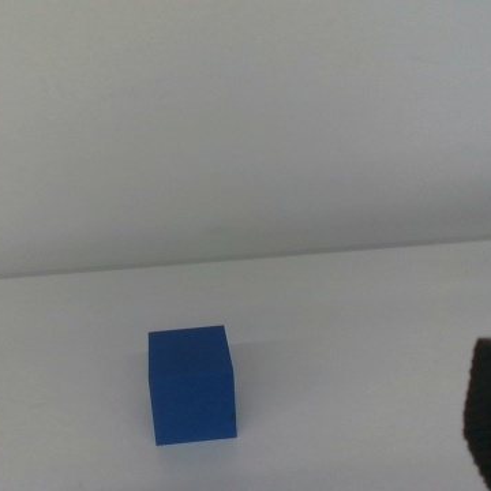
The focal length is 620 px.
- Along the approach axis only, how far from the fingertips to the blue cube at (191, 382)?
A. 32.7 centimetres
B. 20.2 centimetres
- B
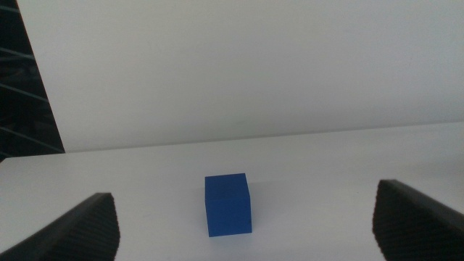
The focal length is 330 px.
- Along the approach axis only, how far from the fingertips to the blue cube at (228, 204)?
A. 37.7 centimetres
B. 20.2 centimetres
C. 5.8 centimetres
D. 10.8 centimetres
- B
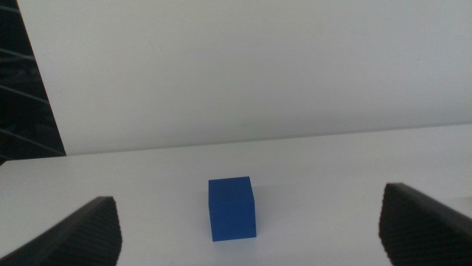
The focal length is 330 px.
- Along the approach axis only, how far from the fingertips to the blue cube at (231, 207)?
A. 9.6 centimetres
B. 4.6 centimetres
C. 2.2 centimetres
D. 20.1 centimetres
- D
